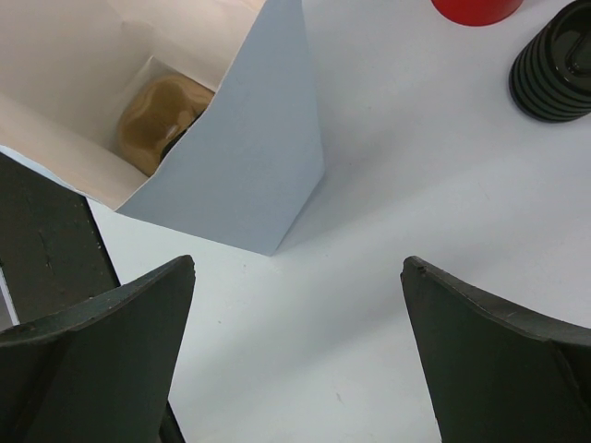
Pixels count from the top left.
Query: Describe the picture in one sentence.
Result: Two dark gripper fingers reach over a white surface with an open pale box holding a shiny brown item, plus a black ridged object and part of a red object near the top.
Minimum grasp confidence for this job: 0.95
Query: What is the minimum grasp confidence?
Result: It is 0.95
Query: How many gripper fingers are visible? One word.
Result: Two
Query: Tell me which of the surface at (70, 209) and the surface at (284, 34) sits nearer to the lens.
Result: The surface at (284, 34)
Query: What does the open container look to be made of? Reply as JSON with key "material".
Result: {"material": "cardboard"}
